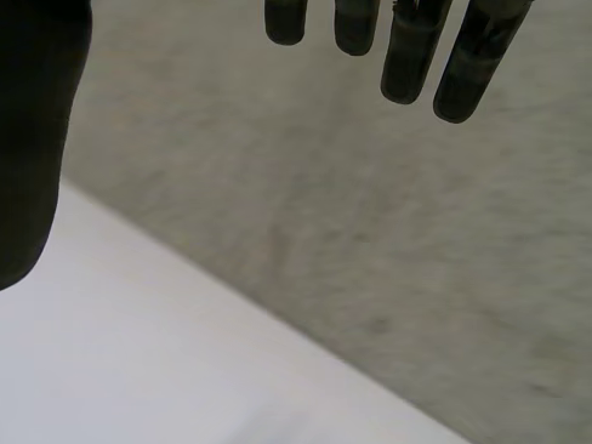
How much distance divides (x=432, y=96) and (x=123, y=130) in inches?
19.62

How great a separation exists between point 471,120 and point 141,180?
1.680 ft

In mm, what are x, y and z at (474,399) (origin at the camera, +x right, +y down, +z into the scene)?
(228, 228, 627)

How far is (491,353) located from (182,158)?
1.716ft

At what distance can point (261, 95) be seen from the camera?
703 millimetres

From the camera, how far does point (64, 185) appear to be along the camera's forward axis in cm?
82.4

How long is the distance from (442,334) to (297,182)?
282 mm

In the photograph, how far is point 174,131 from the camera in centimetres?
75.9

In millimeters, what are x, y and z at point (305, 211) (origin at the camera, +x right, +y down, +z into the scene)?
(12, -15, 691)

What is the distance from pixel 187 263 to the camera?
0.74 meters

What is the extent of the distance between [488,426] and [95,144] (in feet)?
2.44

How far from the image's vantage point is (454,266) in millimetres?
626

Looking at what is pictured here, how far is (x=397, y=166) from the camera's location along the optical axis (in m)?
0.64

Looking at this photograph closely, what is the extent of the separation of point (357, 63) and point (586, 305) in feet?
1.34

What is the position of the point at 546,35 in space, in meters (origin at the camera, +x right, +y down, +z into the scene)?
(0.293, -0.219, 0.576)

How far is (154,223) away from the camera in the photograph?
2.565 ft

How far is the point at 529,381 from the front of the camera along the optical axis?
1.981 feet

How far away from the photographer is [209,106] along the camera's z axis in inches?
28.89
